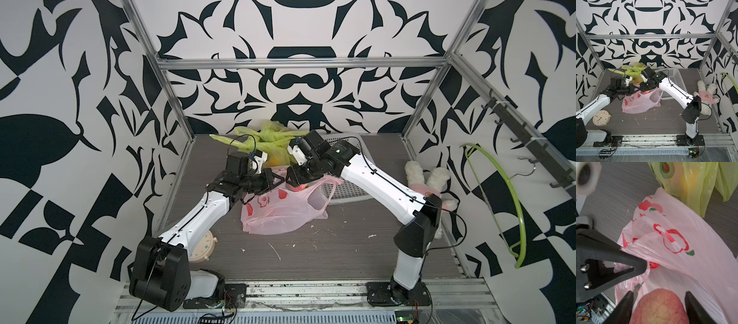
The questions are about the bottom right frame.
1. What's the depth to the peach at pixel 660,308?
Maybe 2.9 inches.
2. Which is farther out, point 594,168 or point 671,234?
Point 671,234 is more distant.
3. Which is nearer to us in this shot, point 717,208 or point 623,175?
Looks like point 717,208.
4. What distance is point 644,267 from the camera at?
About 4.6 inches.
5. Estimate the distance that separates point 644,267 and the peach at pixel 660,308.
~2.0 inches
